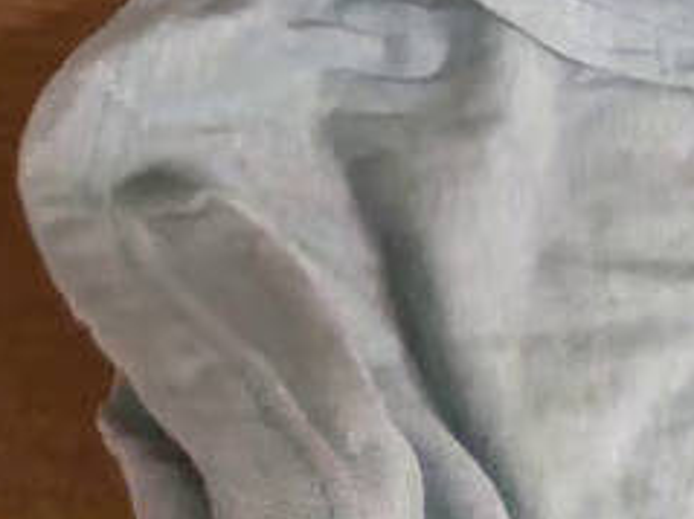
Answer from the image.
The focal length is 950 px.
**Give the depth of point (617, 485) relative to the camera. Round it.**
8 in

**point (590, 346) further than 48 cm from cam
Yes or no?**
No

